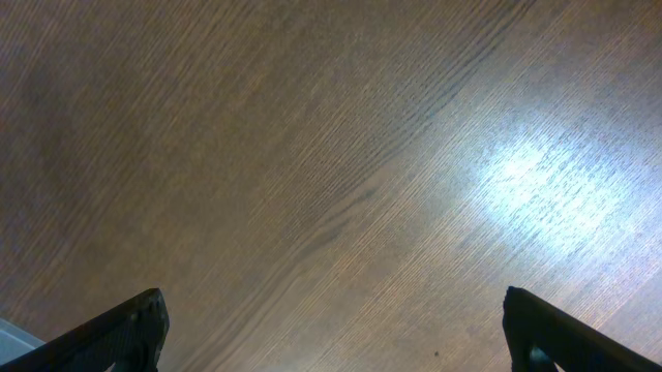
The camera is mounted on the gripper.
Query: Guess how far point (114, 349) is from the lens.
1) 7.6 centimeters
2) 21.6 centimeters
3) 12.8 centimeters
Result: 1
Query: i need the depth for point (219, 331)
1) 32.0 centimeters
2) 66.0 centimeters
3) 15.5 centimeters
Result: 1
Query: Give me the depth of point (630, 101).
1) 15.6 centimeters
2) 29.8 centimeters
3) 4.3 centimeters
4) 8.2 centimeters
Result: 2
